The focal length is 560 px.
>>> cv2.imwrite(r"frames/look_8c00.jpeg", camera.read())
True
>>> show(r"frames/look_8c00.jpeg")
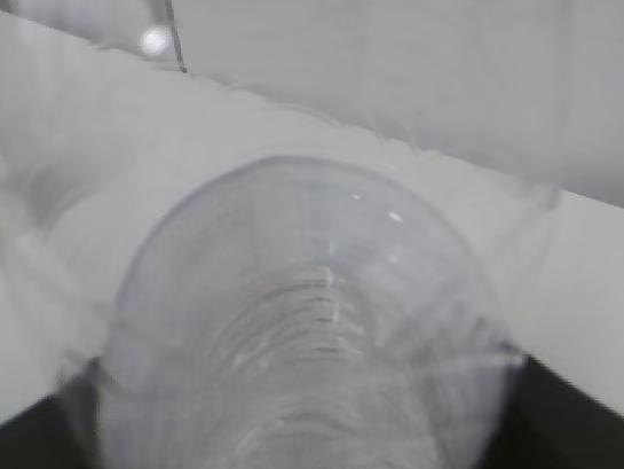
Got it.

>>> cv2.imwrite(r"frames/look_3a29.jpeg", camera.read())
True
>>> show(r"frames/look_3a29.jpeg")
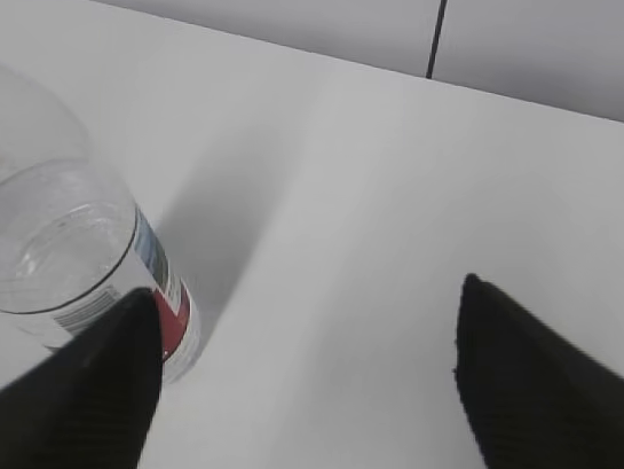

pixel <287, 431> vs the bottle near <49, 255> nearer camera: The bottle near <49, 255>.
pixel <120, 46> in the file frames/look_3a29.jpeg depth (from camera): 450 millimeters.
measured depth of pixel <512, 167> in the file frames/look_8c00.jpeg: 329 millimeters.
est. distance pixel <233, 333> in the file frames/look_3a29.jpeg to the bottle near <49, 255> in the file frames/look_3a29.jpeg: 153 millimeters.
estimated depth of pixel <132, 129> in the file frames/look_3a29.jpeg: 406 millimeters.
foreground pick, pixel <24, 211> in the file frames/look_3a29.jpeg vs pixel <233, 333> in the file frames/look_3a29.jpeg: Pixel <24, 211> in the file frames/look_3a29.jpeg.
